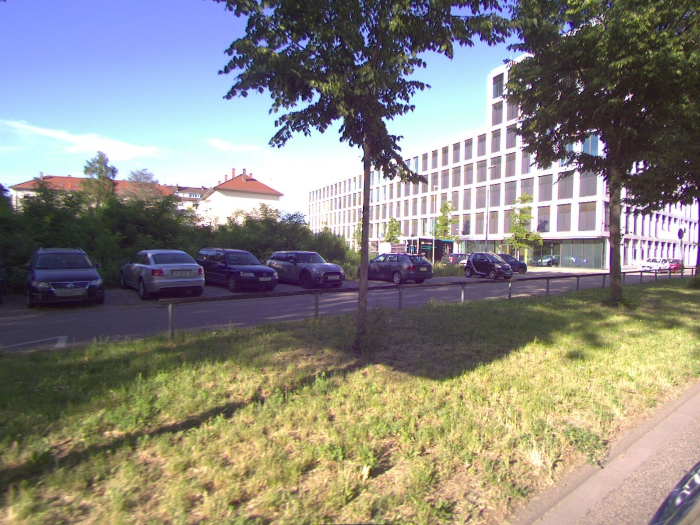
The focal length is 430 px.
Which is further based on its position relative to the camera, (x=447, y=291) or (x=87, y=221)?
(x=87, y=221)

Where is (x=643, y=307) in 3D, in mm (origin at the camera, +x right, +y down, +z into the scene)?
(8130, 1198, 11992)

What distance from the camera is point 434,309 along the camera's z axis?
32.3 feet

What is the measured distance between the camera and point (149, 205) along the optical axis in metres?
22.6

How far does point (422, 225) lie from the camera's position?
7215cm

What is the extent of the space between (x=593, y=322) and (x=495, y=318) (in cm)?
207

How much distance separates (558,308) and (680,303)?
498 centimetres

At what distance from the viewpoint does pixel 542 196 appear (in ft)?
162

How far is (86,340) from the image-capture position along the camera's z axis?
23.5 feet

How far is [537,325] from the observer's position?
8229mm

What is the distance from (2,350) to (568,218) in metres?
49.8

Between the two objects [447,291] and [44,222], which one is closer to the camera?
[447,291]

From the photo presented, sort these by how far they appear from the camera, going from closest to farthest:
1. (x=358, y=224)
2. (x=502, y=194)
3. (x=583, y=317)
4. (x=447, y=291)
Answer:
(x=583, y=317) → (x=447, y=291) → (x=502, y=194) → (x=358, y=224)

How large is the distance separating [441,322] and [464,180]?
57147 millimetres

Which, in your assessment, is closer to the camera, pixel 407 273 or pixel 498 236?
pixel 407 273

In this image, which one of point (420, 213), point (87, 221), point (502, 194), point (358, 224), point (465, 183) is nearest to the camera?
point (87, 221)

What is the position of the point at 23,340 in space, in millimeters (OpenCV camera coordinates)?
(-5480, 1256, 7351)

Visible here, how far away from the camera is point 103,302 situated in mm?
12558

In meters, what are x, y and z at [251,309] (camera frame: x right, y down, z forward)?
(-2.61, 1.21, 11.55)

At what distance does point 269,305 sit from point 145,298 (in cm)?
403

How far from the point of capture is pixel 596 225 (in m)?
43.6

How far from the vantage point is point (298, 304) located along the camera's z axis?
502 inches

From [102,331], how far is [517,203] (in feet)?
169
